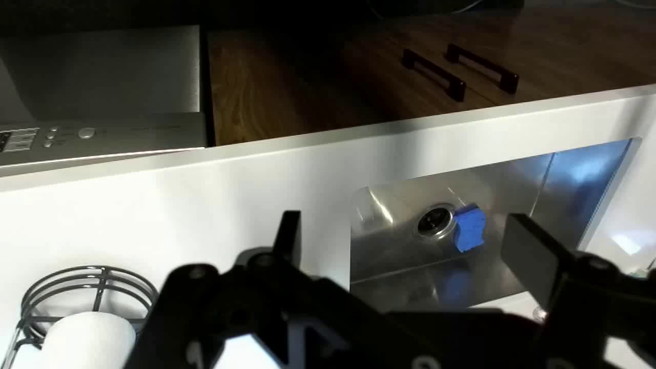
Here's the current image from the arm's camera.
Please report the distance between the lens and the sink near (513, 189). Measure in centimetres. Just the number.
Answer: 92.9
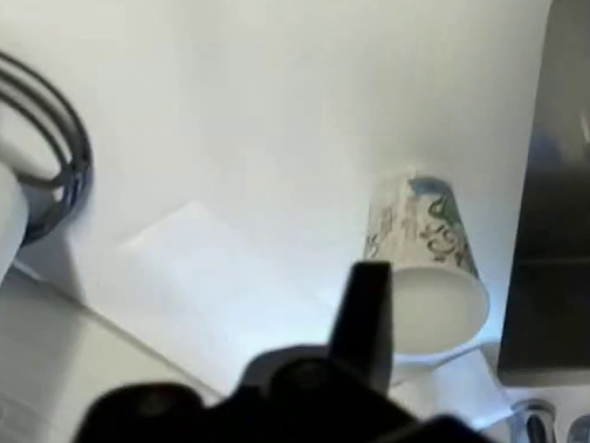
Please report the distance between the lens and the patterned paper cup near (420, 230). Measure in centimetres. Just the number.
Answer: 54.8
